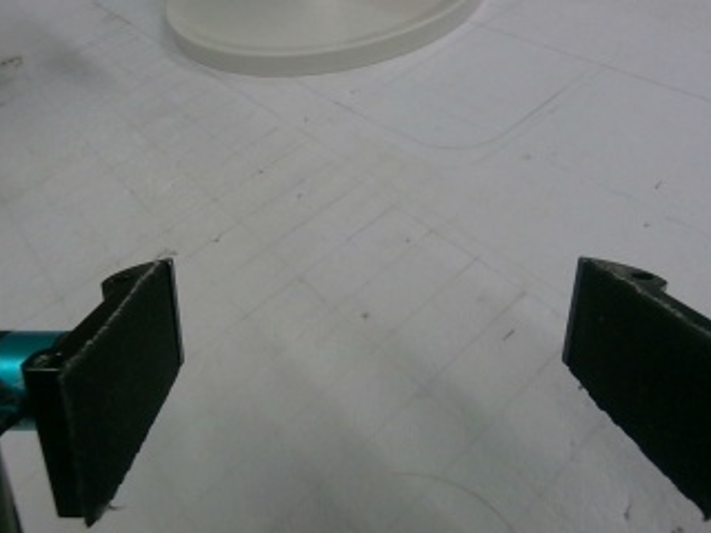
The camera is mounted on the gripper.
depth reading for pixel (707, 303) (millimetres): 147
pixel (612, 254) depth (millimetres): 162
direct distance pixel (314, 83)–pixel (23, 65) (millimetres): 209
distance between pixel (612, 254) and pixel (707, 303) (millimetres): 28
larger camera distance pixel (23, 65) or pixel (574, 485): pixel (23, 65)
